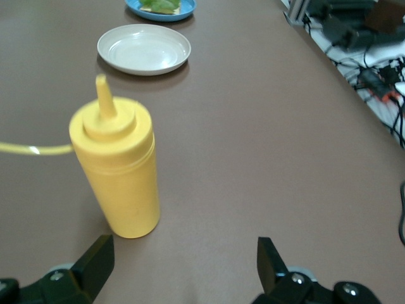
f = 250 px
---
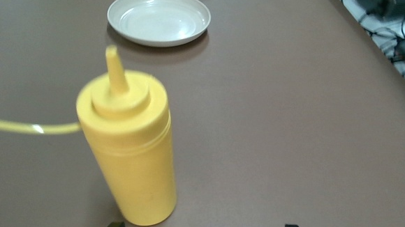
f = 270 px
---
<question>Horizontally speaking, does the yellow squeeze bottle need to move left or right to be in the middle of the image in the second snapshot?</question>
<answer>right</answer>
